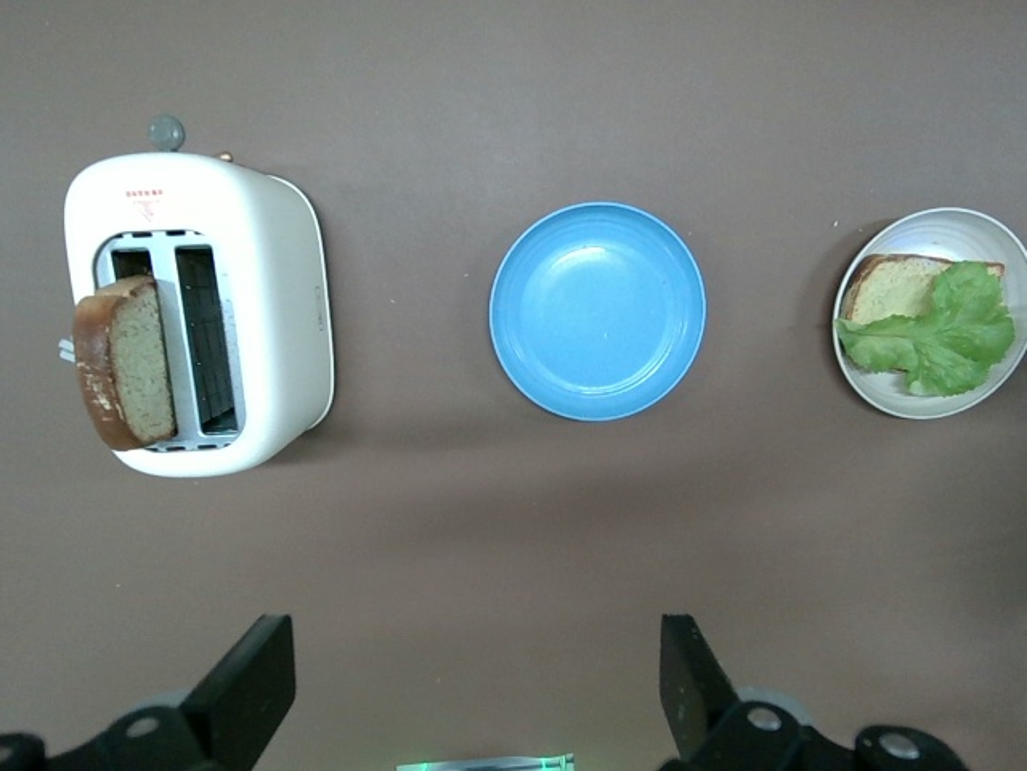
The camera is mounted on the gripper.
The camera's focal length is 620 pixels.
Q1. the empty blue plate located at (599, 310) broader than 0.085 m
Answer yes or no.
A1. yes

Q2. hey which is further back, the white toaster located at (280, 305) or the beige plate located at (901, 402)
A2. The beige plate lies farther out.

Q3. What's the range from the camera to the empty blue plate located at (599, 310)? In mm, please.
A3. The camera is 585 mm from the empty blue plate located at (599, 310).

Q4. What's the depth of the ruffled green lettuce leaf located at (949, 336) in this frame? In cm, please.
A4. About 57.9 cm.

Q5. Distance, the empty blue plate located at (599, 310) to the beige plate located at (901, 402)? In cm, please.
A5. About 31.5 cm apart.

